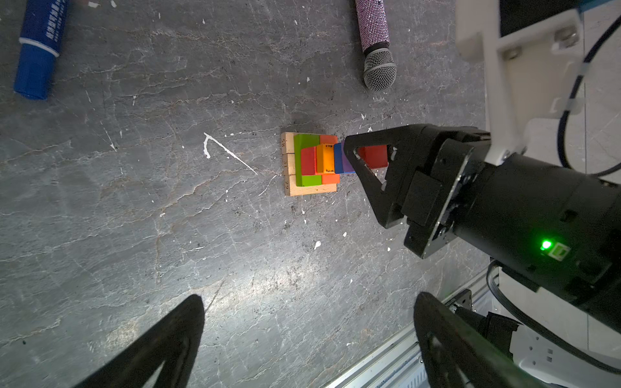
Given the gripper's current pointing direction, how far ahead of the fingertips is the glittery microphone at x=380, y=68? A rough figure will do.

296 millimetres ahead.

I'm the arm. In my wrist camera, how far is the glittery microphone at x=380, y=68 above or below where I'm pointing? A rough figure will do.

Go 86 millimetres up.

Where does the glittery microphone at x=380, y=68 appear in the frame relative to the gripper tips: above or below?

The glittery microphone at x=380, y=68 appears above the gripper tips in the frame.

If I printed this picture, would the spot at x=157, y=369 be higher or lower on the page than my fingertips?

In the picture, the spot at x=157, y=369 appears lower than the fingertips.

